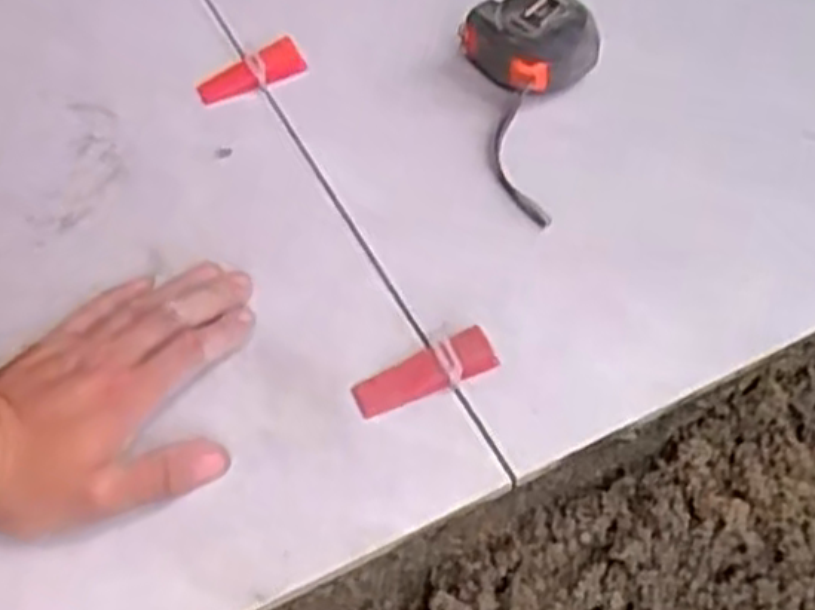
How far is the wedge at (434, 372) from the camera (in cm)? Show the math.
Opposite edges: (355, 406), (492, 345)
True span ≈ 7.6 cm
Span in pixels = √((492 - 355)² + (406 - 345)²) = 150 px
Focal length ≈ 1050 px
Depth = focal length × true span / span in pixels = 1050 × 7.6 / 150 = 53.2 cm
